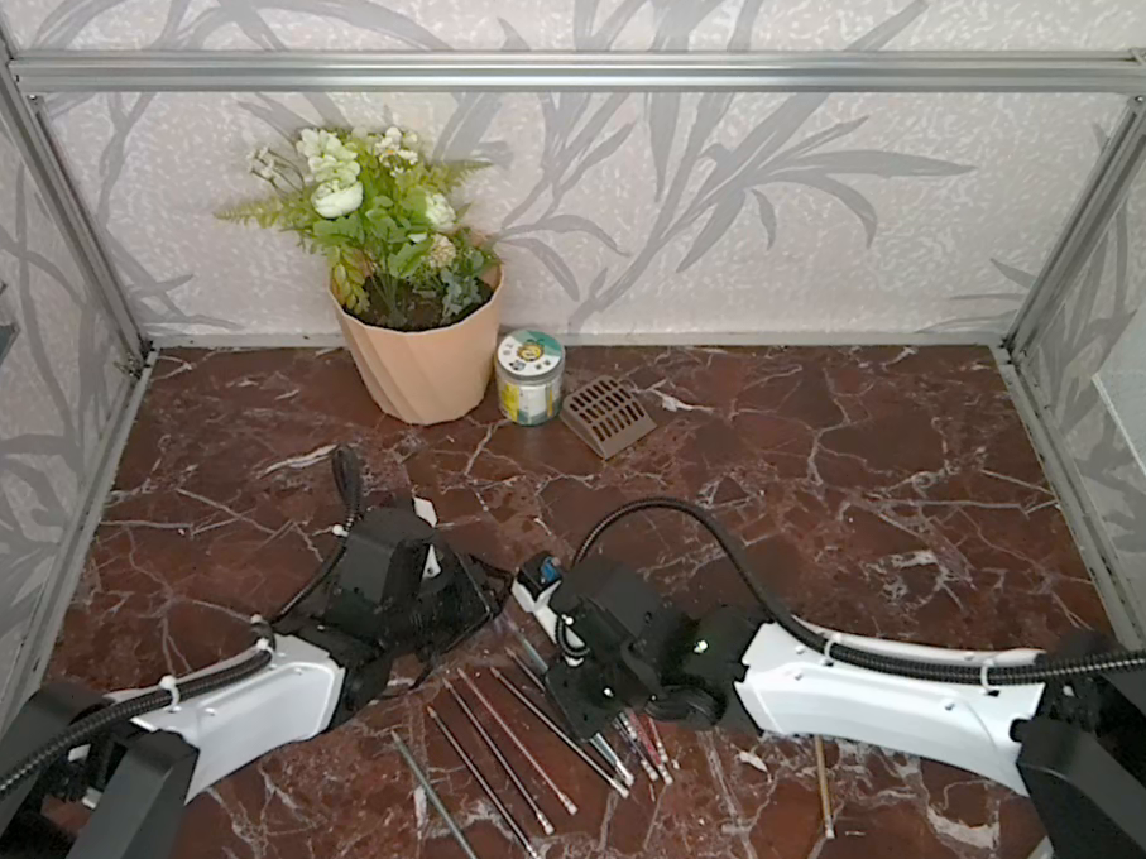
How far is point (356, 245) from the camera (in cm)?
99.7
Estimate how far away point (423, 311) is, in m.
1.11
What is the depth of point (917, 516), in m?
1.06
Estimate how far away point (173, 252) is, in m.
1.16
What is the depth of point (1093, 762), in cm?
44.6
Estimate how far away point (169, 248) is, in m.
1.16
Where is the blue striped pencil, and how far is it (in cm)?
(514, 783), 86.5 cm
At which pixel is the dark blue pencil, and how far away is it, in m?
(479, 781), 0.866 m
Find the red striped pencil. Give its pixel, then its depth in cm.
(518, 744), 88.7 cm
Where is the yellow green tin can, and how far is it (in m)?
(530, 364), 1.092 m
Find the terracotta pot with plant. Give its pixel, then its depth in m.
(416, 293), 1.059 m
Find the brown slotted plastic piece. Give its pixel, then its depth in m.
(607, 416), 1.124 m
